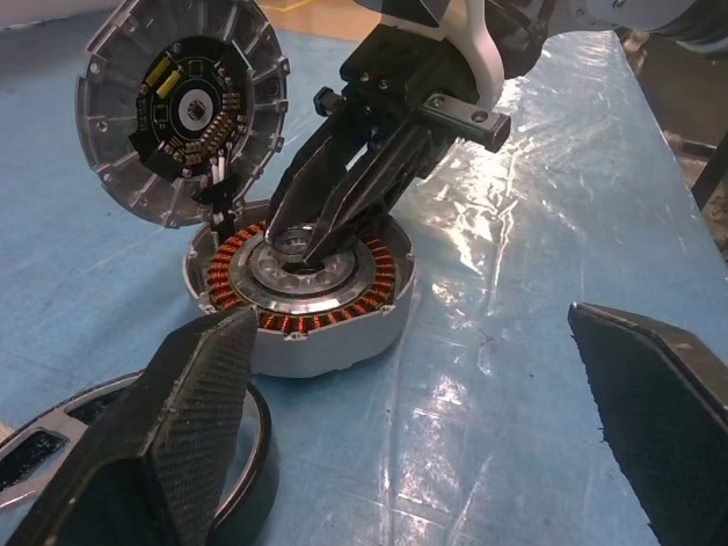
Measured in 3D, the distance from the point at (165, 41) to the lid at pixel (181, 104) is 0.02 metres.
Measured in 3D, the distance from the point at (677, 460) to the point at (281, 424) is 0.12 metres.
Measured in 3D, the distance from the point at (327, 253) to the point at (144, 406) is 0.13 metres.
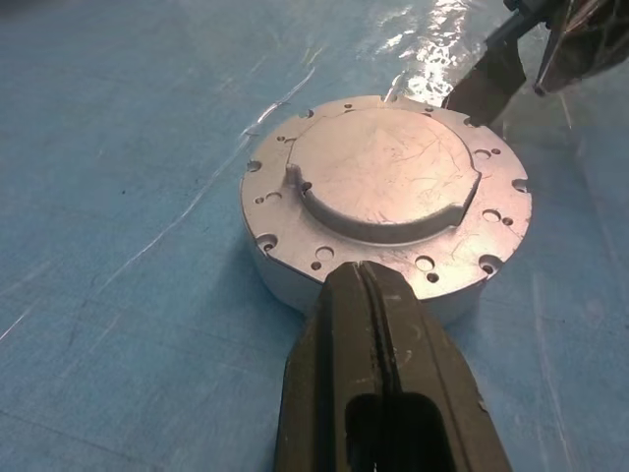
Measured in 3D, the distance from the lid at pixel (386, 188) to the point at (115, 66) is 0.24 metres.
Measured in 3D, the distance from the point at (219, 252) to the point at (18, 396) is 0.08 metres.
Measured in 3D, the distance from the point at (596, 233) to the point at (10, 280) is 0.23 metres.
